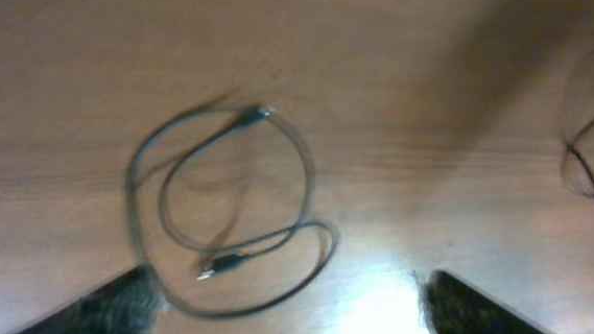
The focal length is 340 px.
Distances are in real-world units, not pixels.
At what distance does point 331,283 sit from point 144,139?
225 millimetres

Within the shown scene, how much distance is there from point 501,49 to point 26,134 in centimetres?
48.4

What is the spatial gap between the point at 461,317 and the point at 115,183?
275 mm

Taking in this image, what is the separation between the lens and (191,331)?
0.307 meters

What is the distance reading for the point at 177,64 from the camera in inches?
11.32

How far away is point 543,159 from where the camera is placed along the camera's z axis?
0.429 meters

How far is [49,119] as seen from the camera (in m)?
0.262

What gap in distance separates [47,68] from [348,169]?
0.885 ft

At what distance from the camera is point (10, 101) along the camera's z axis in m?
0.253

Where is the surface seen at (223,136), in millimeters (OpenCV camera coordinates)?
(-65, -28, 303)

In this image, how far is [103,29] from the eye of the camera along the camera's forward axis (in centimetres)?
26.9

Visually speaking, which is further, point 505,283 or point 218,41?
point 505,283

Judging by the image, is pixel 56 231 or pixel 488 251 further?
pixel 488 251

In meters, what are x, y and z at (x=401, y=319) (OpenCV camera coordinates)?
(0.117, 0.171, 0.378)

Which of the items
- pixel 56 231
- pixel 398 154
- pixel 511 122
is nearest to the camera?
pixel 56 231

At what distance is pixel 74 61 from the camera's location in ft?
0.866

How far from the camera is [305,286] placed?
33.8cm

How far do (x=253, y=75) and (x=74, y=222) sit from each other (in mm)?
192

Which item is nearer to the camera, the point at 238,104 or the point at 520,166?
the point at 238,104

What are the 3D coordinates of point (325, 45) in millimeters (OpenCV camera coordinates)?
(27, -118, 327)

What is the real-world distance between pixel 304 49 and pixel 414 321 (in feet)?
1.054

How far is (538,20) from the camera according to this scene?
411mm

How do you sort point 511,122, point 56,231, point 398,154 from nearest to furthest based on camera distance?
1. point 56,231
2. point 398,154
3. point 511,122
